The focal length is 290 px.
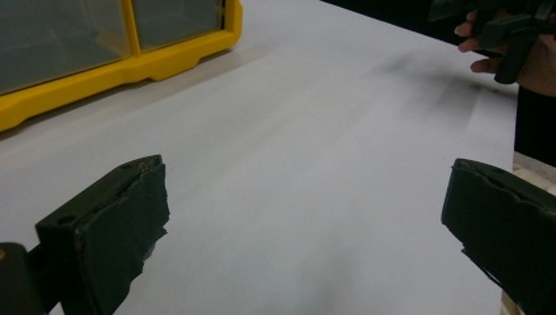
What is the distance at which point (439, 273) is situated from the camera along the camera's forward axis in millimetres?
176

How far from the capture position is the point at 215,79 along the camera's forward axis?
30.2cm

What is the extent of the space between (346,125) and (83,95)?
232mm

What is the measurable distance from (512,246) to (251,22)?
45.0 centimetres

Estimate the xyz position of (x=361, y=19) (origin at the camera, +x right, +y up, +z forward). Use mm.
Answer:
(159, 265, 542)

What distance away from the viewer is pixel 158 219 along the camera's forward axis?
85 mm

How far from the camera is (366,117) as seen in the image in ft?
0.96

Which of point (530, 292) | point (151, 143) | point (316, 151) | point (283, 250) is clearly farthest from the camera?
point (316, 151)

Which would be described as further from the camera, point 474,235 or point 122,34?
point 122,34

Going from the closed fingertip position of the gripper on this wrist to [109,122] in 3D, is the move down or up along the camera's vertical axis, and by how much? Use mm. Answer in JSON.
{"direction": "up", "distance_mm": 36}

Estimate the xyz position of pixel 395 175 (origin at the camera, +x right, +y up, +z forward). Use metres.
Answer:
(0.097, -0.014, 0.235)

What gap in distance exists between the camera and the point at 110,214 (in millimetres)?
64

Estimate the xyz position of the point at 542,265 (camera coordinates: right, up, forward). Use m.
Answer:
(0.057, -0.023, 0.061)

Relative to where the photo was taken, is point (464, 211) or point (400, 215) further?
point (400, 215)

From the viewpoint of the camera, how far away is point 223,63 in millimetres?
331

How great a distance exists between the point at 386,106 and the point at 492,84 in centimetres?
20.8

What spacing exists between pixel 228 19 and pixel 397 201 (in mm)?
270

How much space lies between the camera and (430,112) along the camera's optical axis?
32.0cm

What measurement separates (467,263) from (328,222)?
0.09 meters

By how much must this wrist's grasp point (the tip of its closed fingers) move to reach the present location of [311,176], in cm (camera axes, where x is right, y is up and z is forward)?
(1.6, -0.7, 10.6)

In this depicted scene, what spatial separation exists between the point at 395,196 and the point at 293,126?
0.347ft

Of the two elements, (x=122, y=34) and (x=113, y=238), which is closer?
(x=113, y=238)

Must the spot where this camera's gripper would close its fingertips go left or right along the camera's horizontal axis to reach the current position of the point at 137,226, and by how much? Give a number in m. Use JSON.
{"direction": "left", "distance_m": 0.046}

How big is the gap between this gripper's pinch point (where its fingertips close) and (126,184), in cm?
6.3

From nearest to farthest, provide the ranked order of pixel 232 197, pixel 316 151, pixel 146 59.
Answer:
pixel 232 197, pixel 316 151, pixel 146 59

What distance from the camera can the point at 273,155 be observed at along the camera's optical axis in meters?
0.23

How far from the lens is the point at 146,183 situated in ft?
0.26
